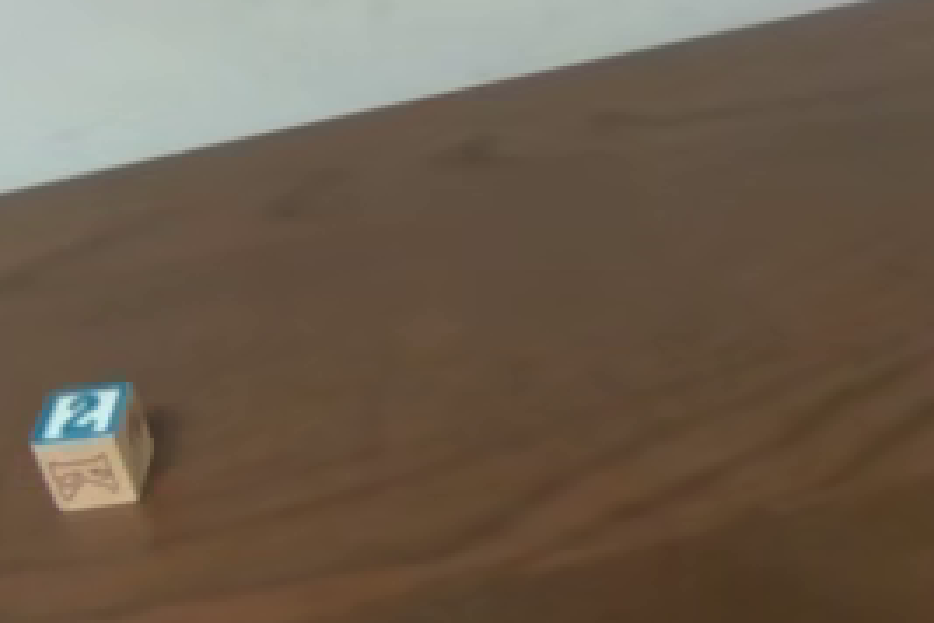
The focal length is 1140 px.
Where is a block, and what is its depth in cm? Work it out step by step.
Position in the image: (92, 435)
Edges: (86, 385), (98, 507)
Apparent size = √((98 − 86)² + (507 − 385)²) = 123 px
True size ≈ 4.1 cm
Depth = focal length × true size / apparent size = 1140 × 4.1 / 123 = 38.0 cm
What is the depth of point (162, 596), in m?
0.344
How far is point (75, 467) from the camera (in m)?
0.374
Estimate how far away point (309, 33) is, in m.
0.622
